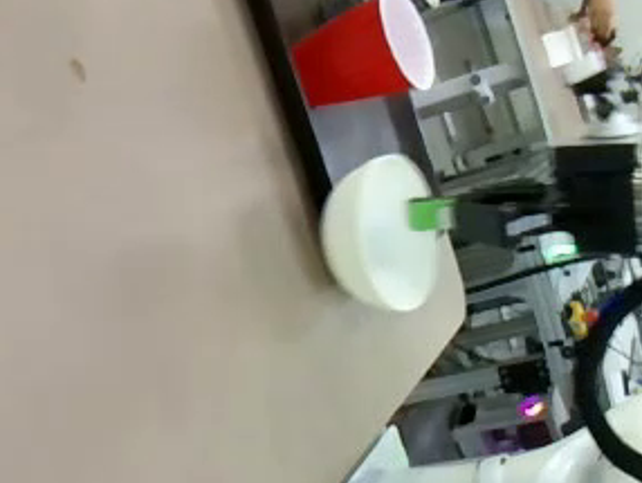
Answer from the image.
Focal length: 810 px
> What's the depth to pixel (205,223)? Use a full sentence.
From the viewpoint of this photo, pixel (205,223) is 66cm away.
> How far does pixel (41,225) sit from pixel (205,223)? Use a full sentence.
Measured in 3D, the distance from pixel (205,223) to pixel (41,225) is 20cm.
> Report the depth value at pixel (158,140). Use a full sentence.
Pixel (158,140) lies at roughly 63cm from the camera.
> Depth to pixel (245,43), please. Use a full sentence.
Pixel (245,43) appears at a camera distance of 79cm.
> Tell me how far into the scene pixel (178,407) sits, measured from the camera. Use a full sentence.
Looking through the camera, pixel (178,407) is about 58cm away.
